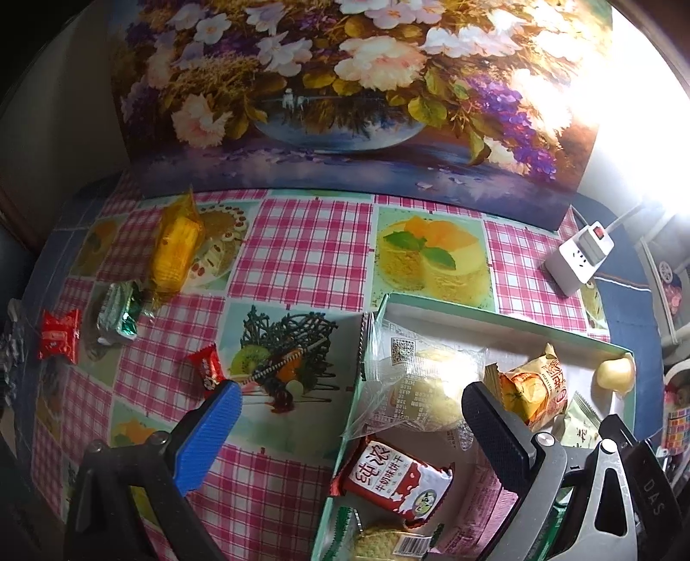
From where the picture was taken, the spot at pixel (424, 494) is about 13cm away.
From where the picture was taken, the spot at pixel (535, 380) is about 14cm away.
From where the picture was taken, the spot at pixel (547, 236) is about 25cm away.
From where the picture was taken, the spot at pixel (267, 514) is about 15cm away.
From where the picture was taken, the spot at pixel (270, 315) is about 22cm away.
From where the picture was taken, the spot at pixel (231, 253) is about 24cm away.
